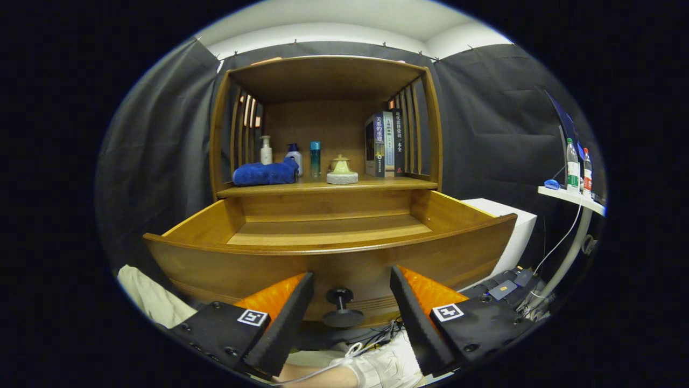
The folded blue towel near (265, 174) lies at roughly 16in from the camera.
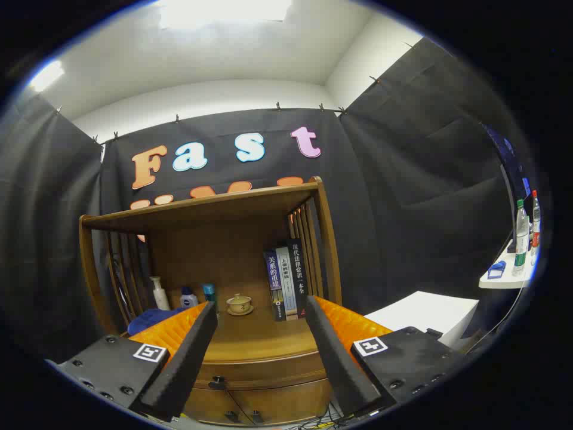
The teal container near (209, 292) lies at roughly 22in from the camera.
